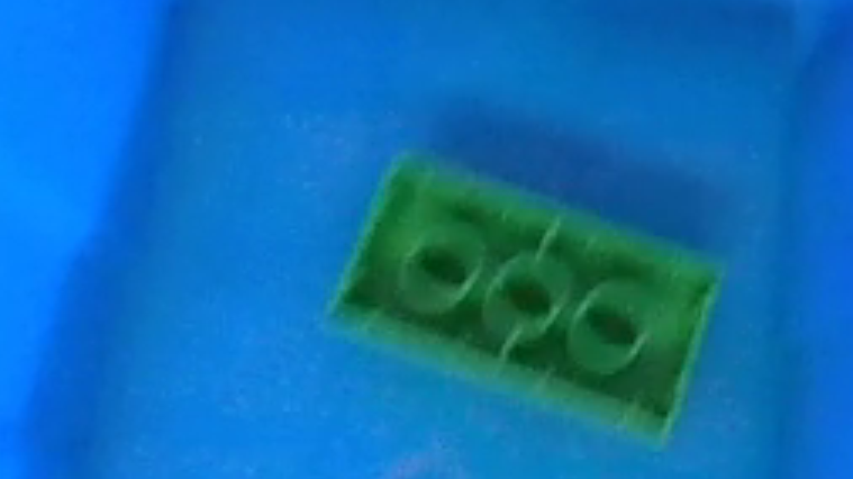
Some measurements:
| the green brick at <497, 281> est. width | 3.3 cm |
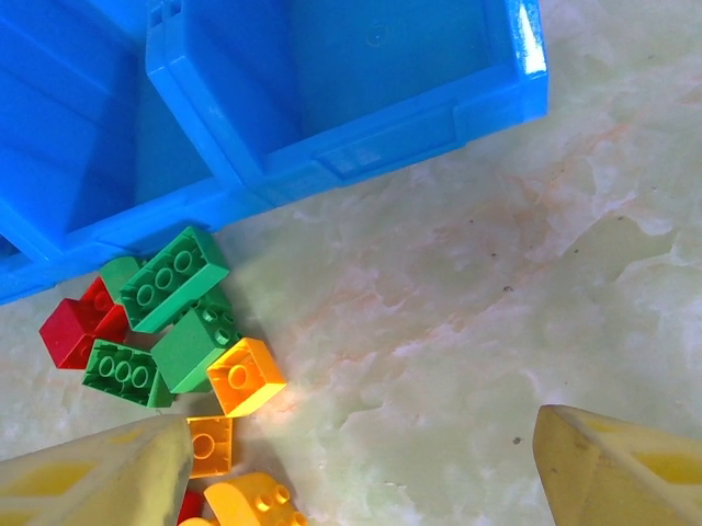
| the orange brick at <245, 377> est. width | 3.7 cm |
